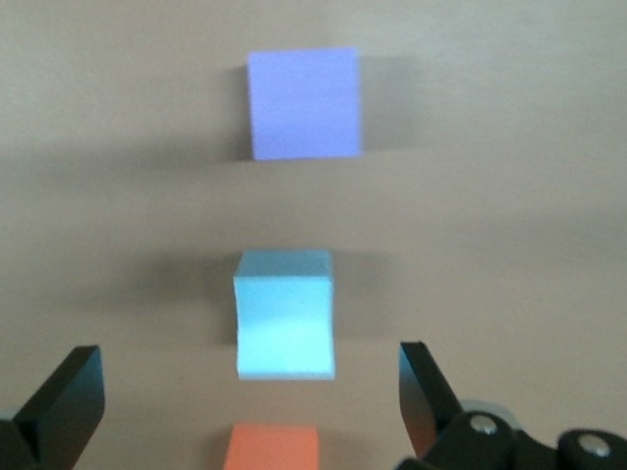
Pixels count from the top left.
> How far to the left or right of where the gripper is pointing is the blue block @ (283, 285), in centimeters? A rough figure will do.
right: 1 cm
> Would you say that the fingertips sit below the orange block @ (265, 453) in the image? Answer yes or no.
no
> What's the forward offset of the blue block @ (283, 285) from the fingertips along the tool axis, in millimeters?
120 mm
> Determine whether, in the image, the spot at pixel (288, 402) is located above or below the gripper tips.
below
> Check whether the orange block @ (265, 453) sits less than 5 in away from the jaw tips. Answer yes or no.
no
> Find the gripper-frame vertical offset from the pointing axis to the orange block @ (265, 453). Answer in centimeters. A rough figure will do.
down: 16 cm
